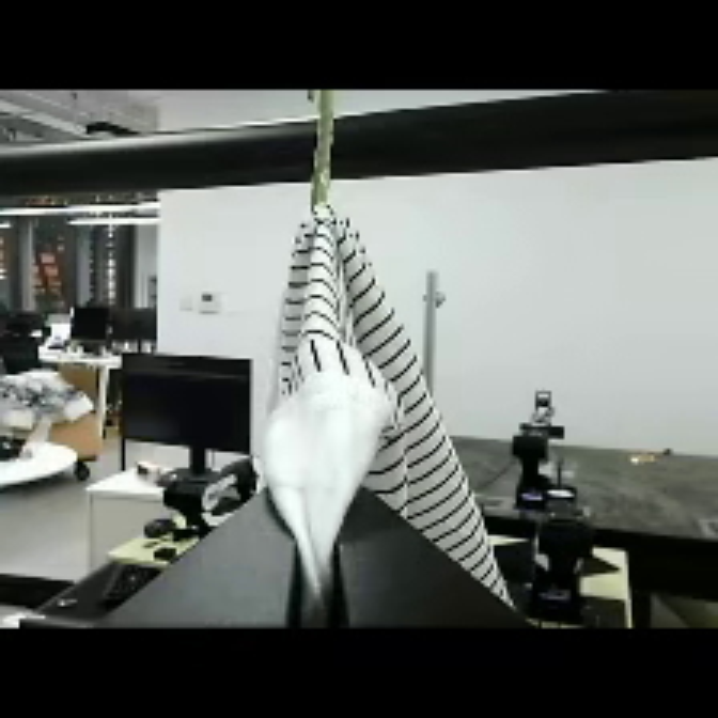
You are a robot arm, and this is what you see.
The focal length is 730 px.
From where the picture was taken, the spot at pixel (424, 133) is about 301 mm away.
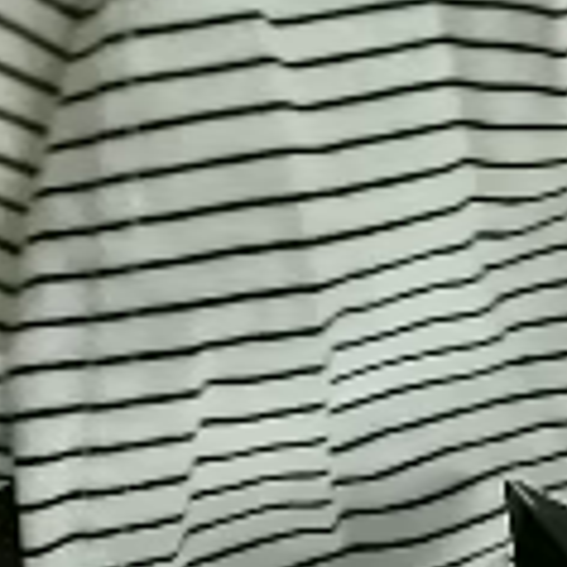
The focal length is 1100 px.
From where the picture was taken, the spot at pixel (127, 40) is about 132 mm away.
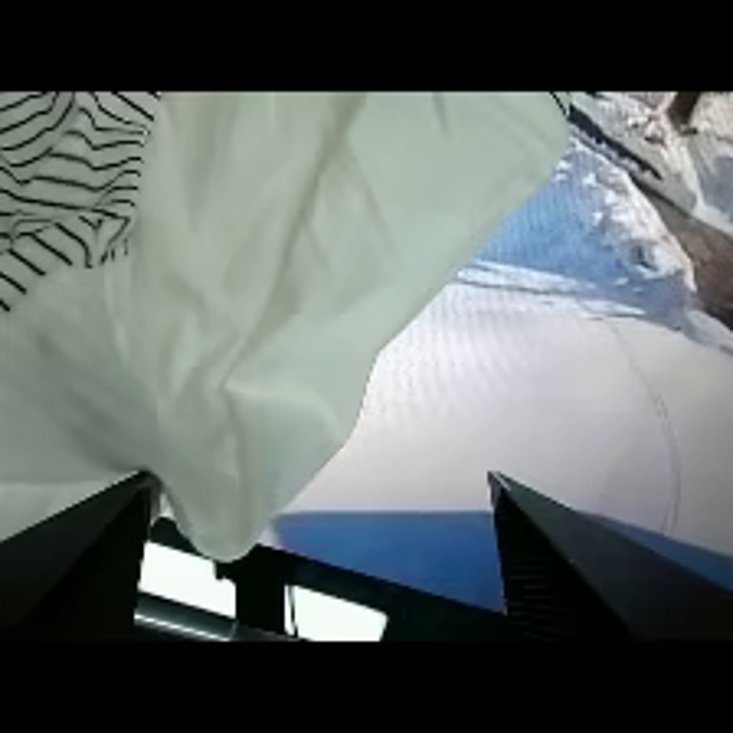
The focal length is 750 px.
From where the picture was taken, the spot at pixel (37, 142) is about 212 mm away.
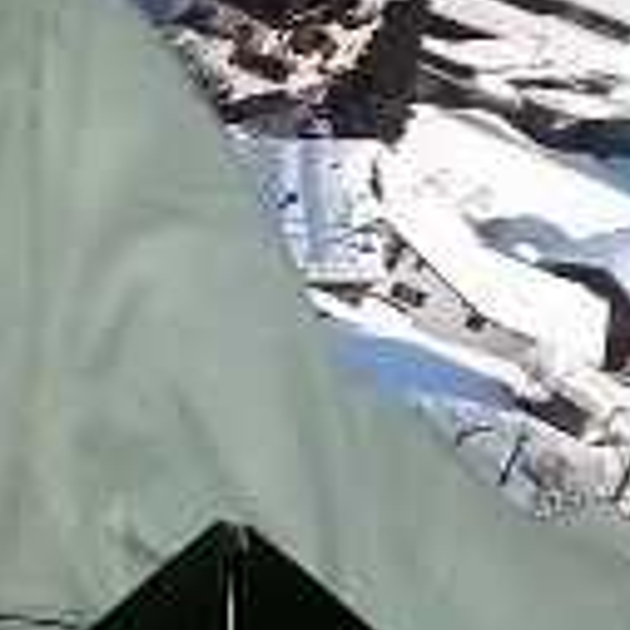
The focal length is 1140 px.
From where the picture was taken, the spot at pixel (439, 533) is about 368 mm away.
